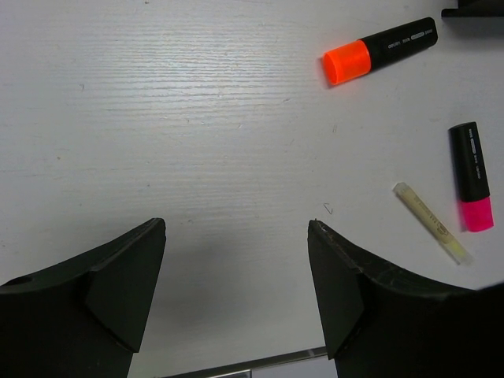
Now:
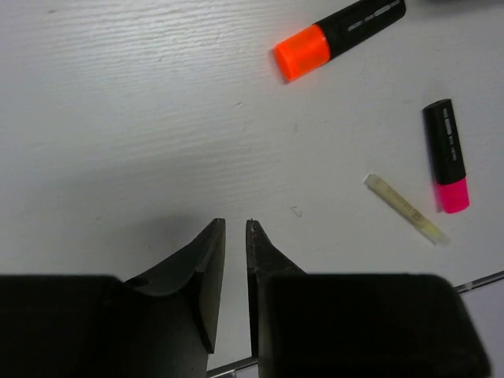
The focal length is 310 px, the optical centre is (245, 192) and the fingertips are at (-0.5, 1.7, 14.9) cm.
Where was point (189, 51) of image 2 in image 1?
[251, 49]
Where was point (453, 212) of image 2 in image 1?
[477, 231]
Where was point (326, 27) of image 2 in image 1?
[370, 42]
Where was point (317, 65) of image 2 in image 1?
[359, 75]
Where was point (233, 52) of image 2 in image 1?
[287, 55]
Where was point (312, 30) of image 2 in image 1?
[357, 44]
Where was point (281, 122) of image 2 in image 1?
[322, 122]
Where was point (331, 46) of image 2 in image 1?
[372, 60]
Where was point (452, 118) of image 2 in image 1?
[477, 139]
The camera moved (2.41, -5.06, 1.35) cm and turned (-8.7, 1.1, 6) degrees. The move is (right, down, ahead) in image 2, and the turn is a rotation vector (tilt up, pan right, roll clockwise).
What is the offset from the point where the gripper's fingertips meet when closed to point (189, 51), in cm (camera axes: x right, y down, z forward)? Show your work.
Match in image 1: (251, 49)
Lens distortion: small
Without the rotation = (251, 49) rotated by (8.7, -1.1, -6) degrees = (226, -12)
Parallax in y = -12 − 51 = -63 px
Pixels from centre = -12 − 192 = -204 px
Depth = (focal length × move down − pixels from centre × move ahead) ÷ parallax = (310 × (-5.06) − (-204) × 1.35) ÷ (-63) = (-1568.6 − (-275.4)) ÷ (-63) = -1293.2 ÷ (-63) = 20.5 cm
Right of the camera = (x − centre x) × depth ÷ focal length = (189 − 245) × 20.5 ÷ 310 = -3.7 cm
Down from the camera = (y − centre y) × depth ÷ focal length = (51 − 192) × 20.5 ÷ 310 = -9.3 cm
From the fingertips = (right, down, depth) − fingertips = (-3.7, -9.3, 20.5) − (-0.5, 1.7, 14.9) = (-3.2, -11.0, 5.6) cm
Between the fingers? no
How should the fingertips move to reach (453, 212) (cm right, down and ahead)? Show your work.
Match in image 1: (477, 231)
Lens distortion: small
Without the rotation = (477, 231) rotated by (8.7, -1.1, -6) degrees = (468, 160)
Parallax in y = 160 − 212 = -52 px
Pixels from centre = 160 − 192 = -32 px
Depth = (focal length × move down − pixels from centre × move ahead) ÷ parallax = (310 × (-5.06) − (-32) × 1.35) ÷ (-52) = (-1568.6 − (-43.2)) ÷ (-52) = -1525.4 ÷ (-52) = 29.3 cm
Right of the camera ≈ 19.9 cm
Down from the camera ≈ 1.9 cm
From the fingertips = (right, down, depth) − fingertips = (19.9, 1.9, 29.3) − (-0.5, 1.7, 14.9) = (20.4, 0.2, 14.4) cm
Between the fingers? no
